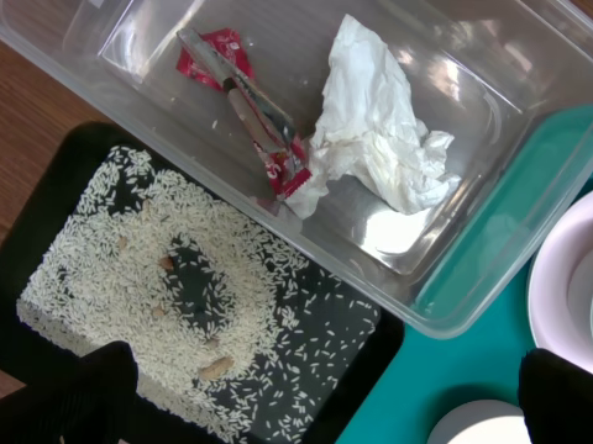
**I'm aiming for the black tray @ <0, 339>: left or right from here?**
left

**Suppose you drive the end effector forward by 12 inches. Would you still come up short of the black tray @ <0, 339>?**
no

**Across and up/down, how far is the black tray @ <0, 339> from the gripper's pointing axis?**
10.2 inches to the left / 5.8 inches down

